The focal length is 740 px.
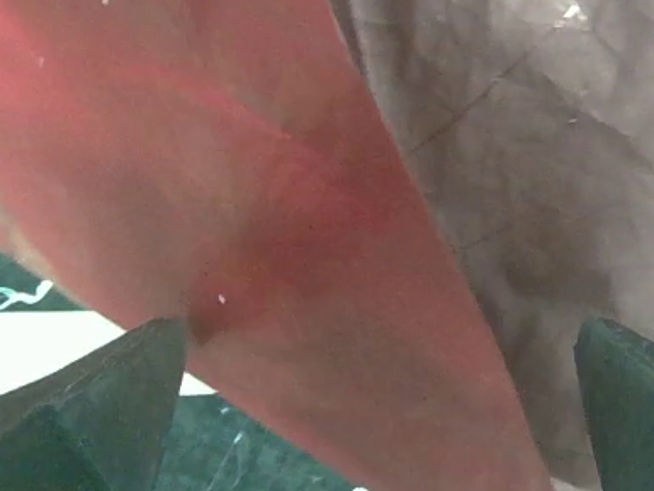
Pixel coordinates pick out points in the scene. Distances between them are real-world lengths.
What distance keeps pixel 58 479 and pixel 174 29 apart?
0.10m

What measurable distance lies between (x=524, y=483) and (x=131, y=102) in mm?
136

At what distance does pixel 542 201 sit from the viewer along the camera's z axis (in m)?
0.16

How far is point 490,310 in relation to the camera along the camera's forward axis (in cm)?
17.3

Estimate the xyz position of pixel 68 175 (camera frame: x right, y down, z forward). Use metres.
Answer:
(-0.060, -0.016, 0.178)

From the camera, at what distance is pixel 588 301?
16.8 cm

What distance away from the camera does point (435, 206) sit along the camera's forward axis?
16.5 centimetres

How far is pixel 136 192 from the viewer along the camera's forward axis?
177 millimetres

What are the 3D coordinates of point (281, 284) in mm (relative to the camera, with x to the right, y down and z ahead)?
(-11, 9, 179)

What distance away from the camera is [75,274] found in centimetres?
19.0

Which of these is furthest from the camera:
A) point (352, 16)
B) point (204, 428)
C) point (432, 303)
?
point (204, 428)

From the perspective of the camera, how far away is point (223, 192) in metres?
0.17

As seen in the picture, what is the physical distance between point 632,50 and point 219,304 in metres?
0.11

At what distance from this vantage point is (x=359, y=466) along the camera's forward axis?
19.9cm

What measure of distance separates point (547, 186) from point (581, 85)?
0.02 m

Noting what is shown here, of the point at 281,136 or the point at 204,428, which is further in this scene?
the point at 204,428

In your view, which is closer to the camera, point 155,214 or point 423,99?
point 423,99

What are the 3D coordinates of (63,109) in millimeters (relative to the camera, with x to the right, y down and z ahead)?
(-59, -31, 171)

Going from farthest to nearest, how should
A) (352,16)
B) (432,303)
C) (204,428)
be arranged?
1. (204,428)
2. (432,303)
3. (352,16)

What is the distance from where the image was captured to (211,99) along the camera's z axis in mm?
164

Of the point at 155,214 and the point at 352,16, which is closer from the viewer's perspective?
the point at 352,16

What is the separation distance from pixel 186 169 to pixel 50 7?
44 millimetres

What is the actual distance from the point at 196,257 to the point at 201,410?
4.7 cm
